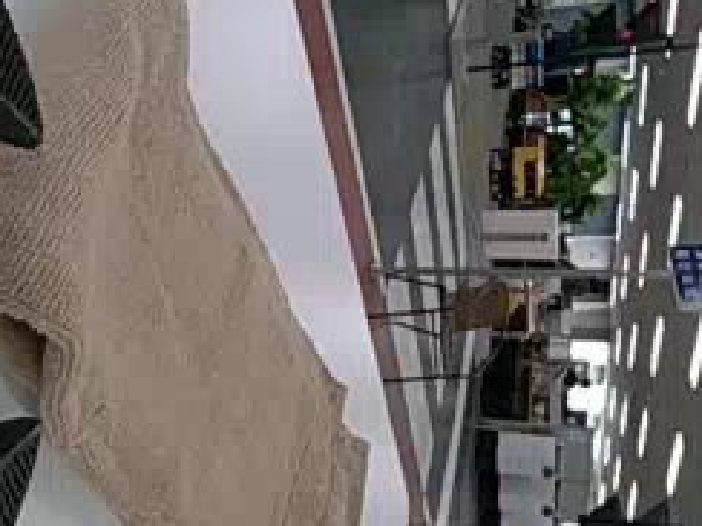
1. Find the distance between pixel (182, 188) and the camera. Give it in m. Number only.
0.30
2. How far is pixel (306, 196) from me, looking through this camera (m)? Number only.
0.51
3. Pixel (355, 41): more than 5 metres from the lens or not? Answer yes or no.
No.
